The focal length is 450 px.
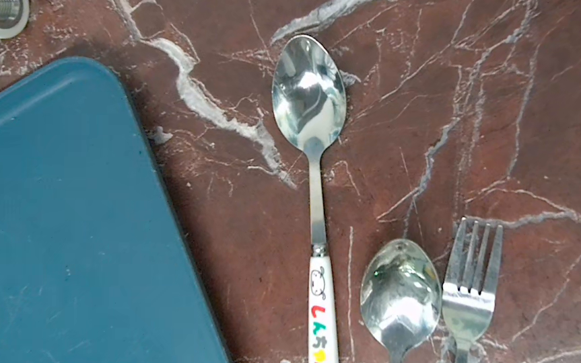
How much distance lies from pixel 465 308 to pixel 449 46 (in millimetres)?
119

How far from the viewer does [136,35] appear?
264 mm

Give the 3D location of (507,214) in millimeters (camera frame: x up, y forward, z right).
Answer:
(-14, 208, 104)

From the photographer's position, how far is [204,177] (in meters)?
0.251

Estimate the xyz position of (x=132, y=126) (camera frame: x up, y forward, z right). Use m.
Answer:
(0.029, 0.258, -0.086)

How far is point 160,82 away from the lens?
0.259 metres

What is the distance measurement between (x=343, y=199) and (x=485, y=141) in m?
0.075

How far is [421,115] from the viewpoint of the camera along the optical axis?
219 millimetres

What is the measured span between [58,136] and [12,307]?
0.300ft

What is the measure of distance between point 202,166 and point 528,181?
0.546 ft

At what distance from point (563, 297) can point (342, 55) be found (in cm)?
15.1

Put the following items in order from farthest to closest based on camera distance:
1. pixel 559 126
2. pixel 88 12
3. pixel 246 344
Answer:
pixel 88 12
pixel 246 344
pixel 559 126

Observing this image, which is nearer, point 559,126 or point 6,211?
point 559,126

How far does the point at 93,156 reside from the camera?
0.865 feet

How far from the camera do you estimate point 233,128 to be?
24.6cm

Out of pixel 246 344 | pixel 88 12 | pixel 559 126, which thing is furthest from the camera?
pixel 88 12

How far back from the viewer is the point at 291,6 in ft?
0.782

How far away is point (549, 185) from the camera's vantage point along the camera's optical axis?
20.2 centimetres

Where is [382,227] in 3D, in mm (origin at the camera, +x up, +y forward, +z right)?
(-21, 224, 46)

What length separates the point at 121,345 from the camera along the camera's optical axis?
255 mm

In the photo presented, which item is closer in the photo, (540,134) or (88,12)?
(540,134)

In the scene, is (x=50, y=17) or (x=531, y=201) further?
(x=50, y=17)

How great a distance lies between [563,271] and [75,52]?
283mm
